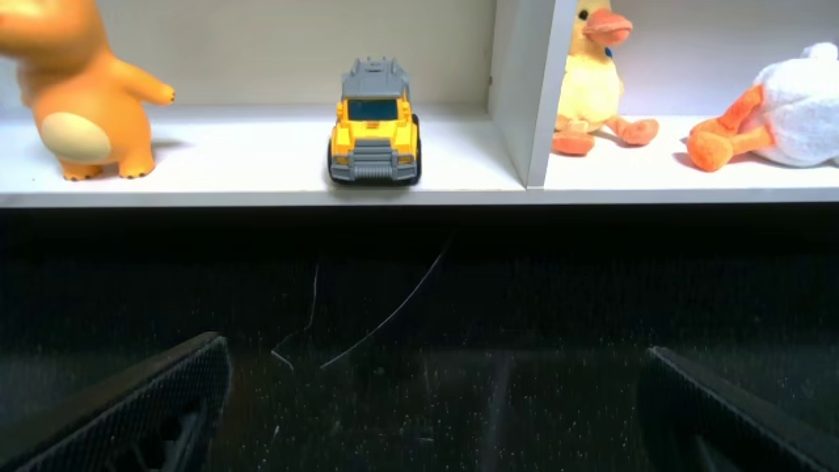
### Panning a tight window horizontally from the orange toy at pixel x=85, y=89 toward the yellow duck at pixel x=593, y=85: is that a pan to the left or right?
Right

### Trimming a strip off just one side edge, which side, right or left, would you crop to cut out the orange toy at pixel x=85, y=89 but keep the yellow duck at pixel x=593, y=85?
Left

